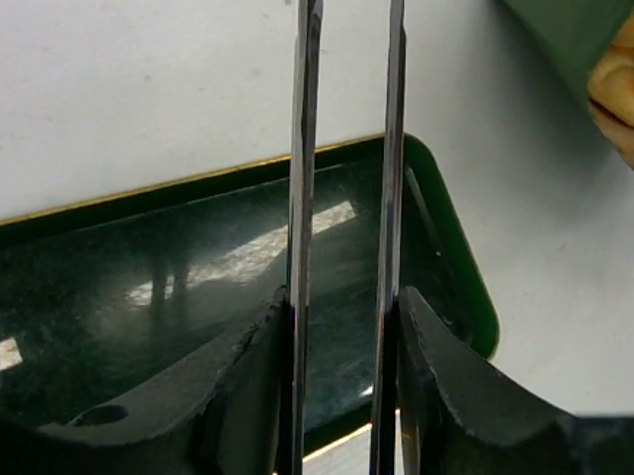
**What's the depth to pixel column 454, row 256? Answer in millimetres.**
419 millimetres

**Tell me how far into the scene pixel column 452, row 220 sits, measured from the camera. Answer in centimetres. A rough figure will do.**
41 centimetres

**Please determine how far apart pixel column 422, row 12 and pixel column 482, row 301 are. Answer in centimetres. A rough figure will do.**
25 centimetres

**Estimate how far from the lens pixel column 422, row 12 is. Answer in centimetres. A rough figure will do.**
47 centimetres

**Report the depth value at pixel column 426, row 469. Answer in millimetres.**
69 millimetres

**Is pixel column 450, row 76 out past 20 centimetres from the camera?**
yes

